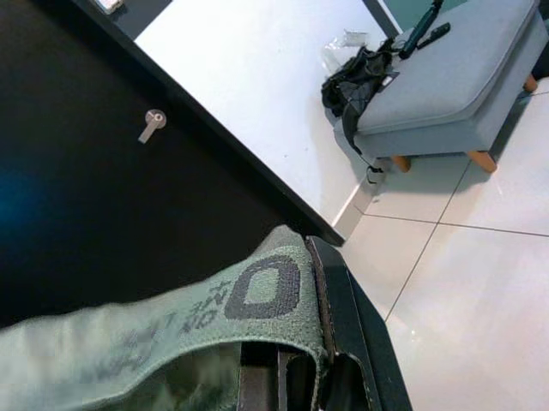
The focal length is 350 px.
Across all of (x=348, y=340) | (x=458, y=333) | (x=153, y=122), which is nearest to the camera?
(x=348, y=340)

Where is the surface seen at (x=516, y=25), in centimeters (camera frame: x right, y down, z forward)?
(64.4, -46.4, 93.3)

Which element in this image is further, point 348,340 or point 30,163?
point 30,163

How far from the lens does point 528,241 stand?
87.0 centimetres

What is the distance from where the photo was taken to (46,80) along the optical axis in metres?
0.961

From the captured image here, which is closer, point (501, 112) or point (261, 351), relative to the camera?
point (261, 351)

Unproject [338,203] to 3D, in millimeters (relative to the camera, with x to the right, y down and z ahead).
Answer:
(239, 18, 1335)

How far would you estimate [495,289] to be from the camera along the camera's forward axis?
2.802 ft

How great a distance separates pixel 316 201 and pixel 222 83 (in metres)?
0.527

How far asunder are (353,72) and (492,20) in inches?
15.95

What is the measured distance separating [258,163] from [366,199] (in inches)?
19.40

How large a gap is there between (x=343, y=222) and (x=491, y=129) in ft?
1.903

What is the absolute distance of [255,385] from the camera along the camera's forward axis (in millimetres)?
66

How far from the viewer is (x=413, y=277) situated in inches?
40.59

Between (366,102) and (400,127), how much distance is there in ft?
0.555

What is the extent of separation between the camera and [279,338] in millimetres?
67

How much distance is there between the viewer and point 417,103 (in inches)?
37.77

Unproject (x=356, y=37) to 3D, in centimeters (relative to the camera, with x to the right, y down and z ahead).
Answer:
(27.6, -55.6, 119.4)

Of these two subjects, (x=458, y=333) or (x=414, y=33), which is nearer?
(x=458, y=333)

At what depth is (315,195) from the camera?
1.283 metres

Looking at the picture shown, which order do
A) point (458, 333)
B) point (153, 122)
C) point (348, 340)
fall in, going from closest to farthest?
point (348, 340), point (458, 333), point (153, 122)

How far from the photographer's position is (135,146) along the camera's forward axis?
1.082m

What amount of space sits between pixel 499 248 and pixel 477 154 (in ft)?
0.965
